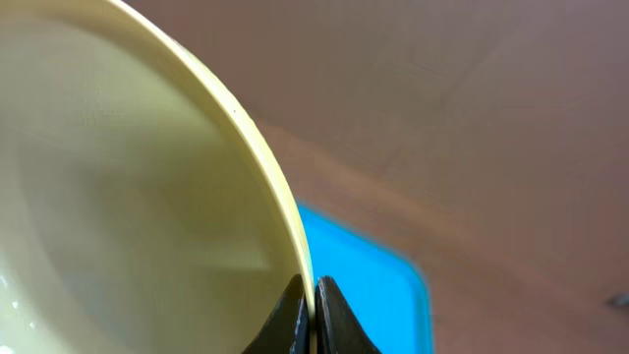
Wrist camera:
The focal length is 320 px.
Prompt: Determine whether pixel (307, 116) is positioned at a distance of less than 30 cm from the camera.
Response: no

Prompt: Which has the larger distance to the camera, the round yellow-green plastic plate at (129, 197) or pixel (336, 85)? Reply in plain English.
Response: From the camera's viewpoint, the farther of the round yellow-green plastic plate at (129, 197) and pixel (336, 85) is pixel (336, 85).

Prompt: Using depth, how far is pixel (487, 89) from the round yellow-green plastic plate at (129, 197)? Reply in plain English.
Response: The vector from pixel (487, 89) to the round yellow-green plastic plate at (129, 197) has a length of 55.1 cm.

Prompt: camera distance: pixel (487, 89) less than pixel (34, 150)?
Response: no

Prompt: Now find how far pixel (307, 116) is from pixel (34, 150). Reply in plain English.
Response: The actual distance between pixel (34, 150) and pixel (307, 116) is close to 50.6 cm.

